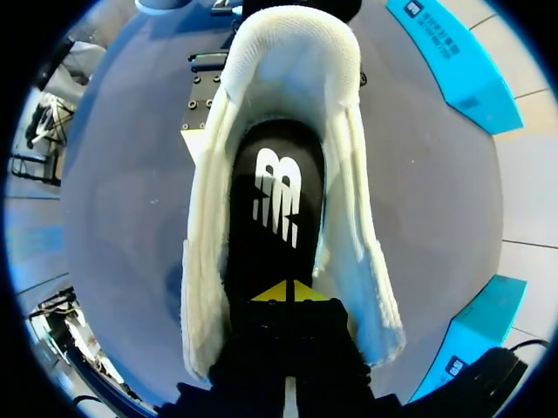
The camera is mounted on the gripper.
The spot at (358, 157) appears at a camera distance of 7 cm.
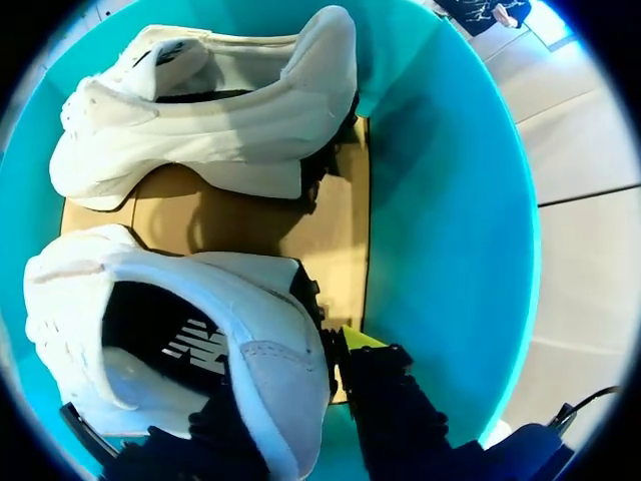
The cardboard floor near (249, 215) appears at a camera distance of 16 cm.
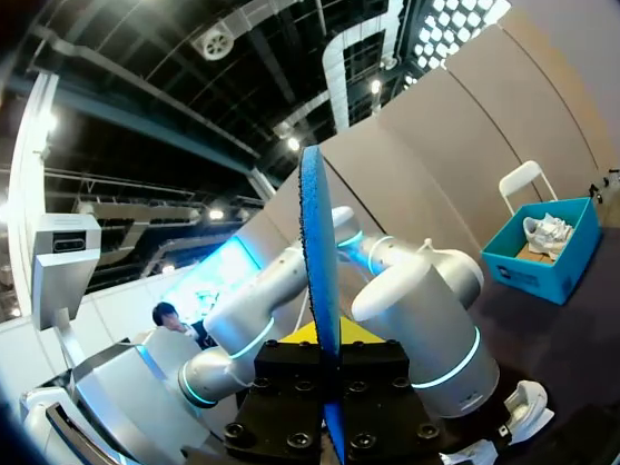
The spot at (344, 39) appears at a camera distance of 357 cm.
